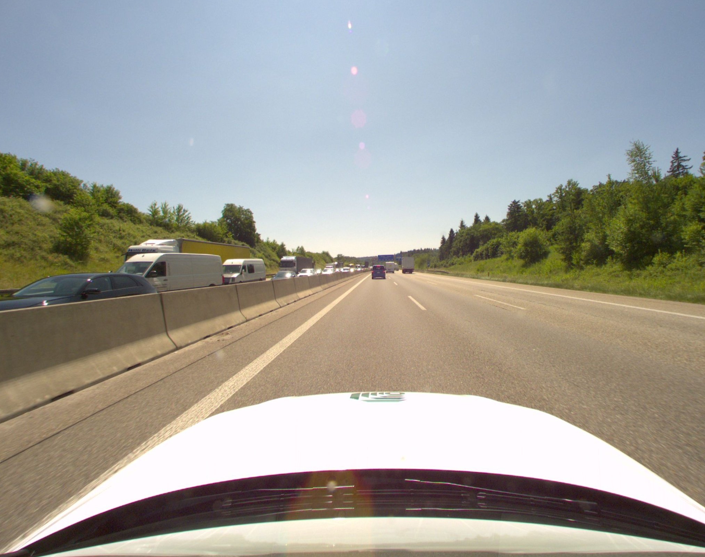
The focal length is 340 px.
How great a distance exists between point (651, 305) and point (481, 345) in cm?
982

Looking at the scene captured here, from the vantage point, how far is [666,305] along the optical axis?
36.9 ft

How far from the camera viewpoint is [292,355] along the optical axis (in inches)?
237

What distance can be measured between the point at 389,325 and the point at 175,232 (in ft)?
193

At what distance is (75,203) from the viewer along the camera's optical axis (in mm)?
39248

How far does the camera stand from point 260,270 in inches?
1266

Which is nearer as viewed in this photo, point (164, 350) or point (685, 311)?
point (164, 350)

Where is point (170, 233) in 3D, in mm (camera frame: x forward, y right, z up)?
(58725, -30563, 7610)

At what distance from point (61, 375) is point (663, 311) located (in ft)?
47.3

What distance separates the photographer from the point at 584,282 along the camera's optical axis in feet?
76.0

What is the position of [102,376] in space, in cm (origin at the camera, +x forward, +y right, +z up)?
(508, -354, -137)

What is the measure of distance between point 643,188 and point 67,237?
165ft

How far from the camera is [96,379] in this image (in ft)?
16.4

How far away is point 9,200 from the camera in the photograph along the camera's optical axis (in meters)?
34.0

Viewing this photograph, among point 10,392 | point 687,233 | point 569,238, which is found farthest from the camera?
point 569,238

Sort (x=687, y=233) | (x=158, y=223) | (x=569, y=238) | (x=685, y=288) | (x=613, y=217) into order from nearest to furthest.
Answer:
(x=685, y=288) → (x=687, y=233) → (x=613, y=217) → (x=569, y=238) → (x=158, y=223)

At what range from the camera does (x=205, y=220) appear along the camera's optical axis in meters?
73.1

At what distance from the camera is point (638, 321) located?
8457 mm

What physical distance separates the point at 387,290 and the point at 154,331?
56.4ft

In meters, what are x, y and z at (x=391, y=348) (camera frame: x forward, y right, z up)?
(6.31, 0.75, -1.28)

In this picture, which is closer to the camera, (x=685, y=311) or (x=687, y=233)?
(x=685, y=311)

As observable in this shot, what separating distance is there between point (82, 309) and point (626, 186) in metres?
29.2

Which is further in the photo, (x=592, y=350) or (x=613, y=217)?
(x=613, y=217)
